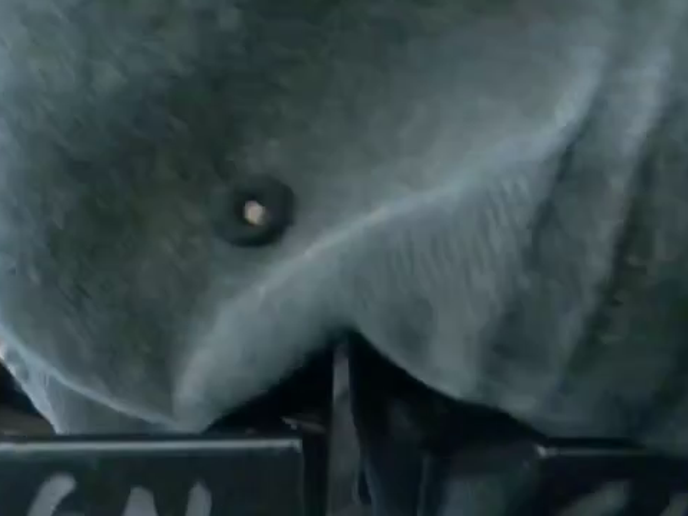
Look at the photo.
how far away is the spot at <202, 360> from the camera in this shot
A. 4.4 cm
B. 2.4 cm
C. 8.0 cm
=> C
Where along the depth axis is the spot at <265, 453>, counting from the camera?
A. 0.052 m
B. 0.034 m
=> B
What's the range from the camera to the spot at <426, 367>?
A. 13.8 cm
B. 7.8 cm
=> B
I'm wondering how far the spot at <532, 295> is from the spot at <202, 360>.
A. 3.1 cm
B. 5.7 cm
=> B
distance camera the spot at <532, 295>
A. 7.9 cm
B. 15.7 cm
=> A
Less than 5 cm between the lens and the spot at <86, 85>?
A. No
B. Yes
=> A
